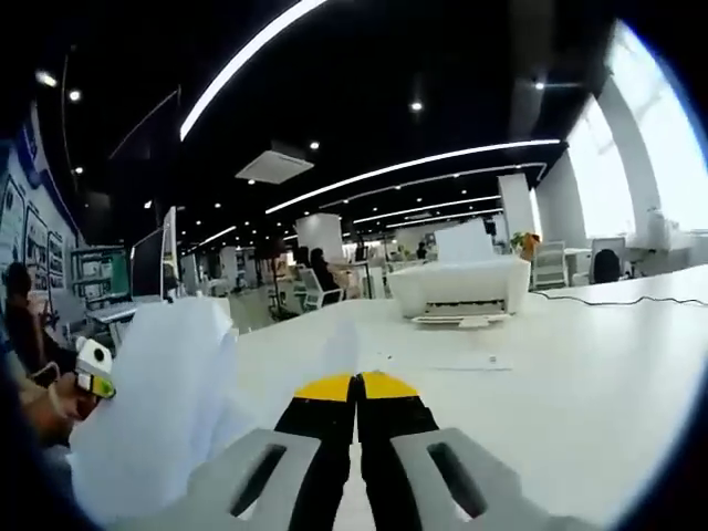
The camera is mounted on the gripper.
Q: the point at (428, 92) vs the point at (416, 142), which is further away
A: the point at (416, 142)
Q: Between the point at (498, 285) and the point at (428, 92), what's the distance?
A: about 281 cm
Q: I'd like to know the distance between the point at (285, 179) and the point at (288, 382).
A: about 389 cm
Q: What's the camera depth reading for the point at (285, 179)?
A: about 368 cm
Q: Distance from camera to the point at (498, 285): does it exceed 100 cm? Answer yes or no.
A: no
